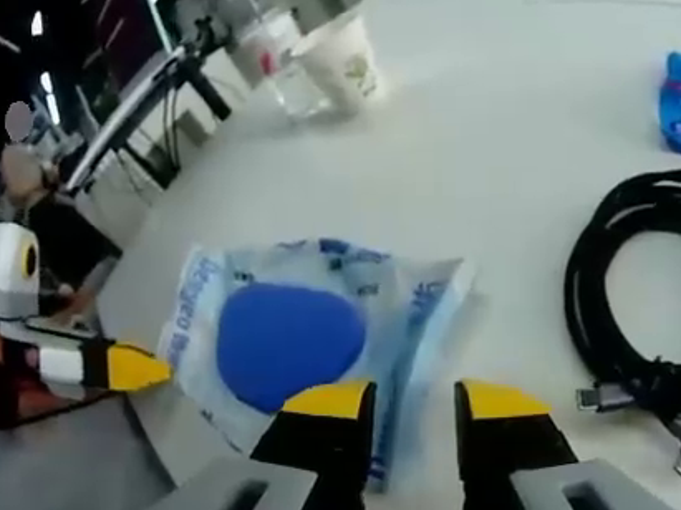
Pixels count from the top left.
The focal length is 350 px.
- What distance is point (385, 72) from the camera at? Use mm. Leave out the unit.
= 339
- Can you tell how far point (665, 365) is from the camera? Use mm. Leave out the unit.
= 75
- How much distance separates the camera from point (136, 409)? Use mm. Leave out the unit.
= 246
